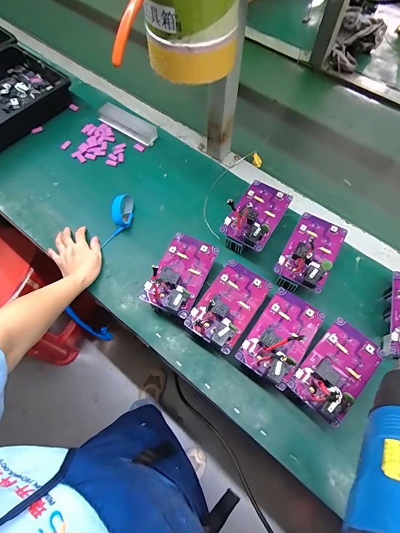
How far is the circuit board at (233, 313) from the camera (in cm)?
48.3
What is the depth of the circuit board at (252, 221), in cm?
57.5
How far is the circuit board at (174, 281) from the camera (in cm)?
50.9
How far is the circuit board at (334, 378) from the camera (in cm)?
44.2
